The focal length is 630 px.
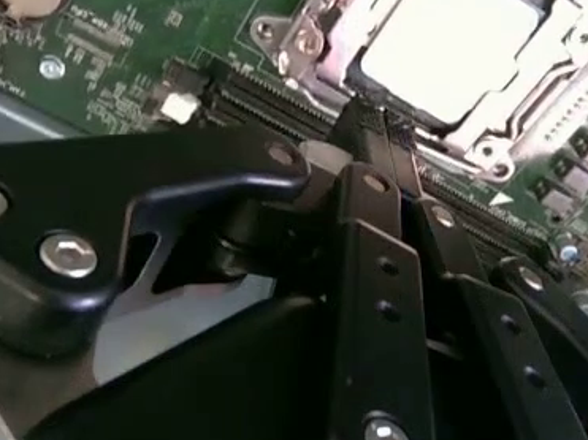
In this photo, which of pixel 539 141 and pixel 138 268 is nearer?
pixel 138 268

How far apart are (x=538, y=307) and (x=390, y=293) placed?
0.04 m

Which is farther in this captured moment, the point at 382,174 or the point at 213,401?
the point at 382,174

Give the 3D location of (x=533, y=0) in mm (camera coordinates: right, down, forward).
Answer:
(70, -64, 177)

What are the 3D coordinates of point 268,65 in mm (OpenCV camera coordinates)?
(-8, -49, 197)

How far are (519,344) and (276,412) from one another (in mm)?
38

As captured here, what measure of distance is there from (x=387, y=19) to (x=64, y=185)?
4.93 inches

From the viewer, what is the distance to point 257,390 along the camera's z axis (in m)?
0.07

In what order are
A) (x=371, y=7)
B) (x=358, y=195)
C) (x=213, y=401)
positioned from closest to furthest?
(x=213, y=401) → (x=358, y=195) → (x=371, y=7)

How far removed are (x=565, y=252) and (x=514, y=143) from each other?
1.96 inches

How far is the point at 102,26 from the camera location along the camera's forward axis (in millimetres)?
192

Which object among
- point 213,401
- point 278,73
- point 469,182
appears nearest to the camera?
point 213,401

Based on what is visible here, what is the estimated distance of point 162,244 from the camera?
97 millimetres

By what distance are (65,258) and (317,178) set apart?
59 mm

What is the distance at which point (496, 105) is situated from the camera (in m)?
0.20

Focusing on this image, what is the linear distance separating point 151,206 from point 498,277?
0.211 feet

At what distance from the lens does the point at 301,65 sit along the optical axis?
192 mm

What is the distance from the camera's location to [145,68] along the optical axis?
0.20 meters

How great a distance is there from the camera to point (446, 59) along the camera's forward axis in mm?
185

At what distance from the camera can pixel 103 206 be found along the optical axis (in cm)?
8.2

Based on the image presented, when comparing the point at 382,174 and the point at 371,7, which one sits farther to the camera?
the point at 371,7

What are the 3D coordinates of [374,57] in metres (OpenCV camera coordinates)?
(0.024, -0.049, 0.186)

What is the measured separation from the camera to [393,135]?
0.485ft
